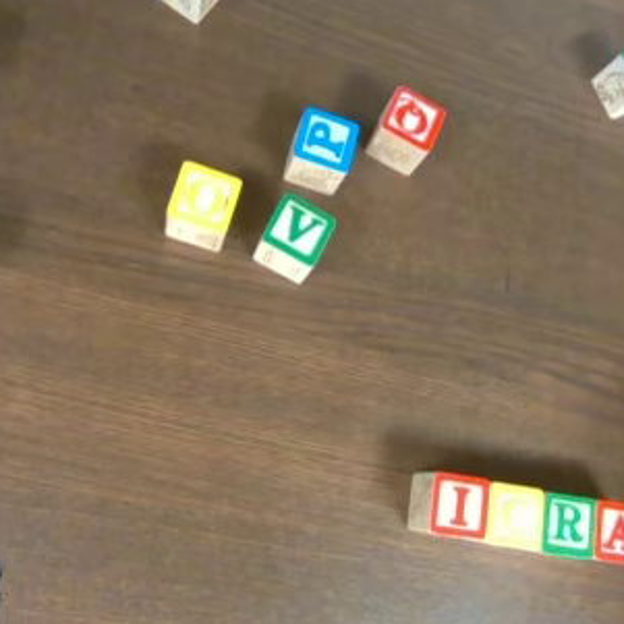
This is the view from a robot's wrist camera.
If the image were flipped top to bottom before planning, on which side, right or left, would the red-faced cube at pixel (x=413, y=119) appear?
Right.
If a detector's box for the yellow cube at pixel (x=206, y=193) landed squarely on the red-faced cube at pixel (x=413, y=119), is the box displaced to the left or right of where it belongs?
Right.
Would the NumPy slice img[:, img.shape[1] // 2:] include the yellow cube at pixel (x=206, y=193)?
No.
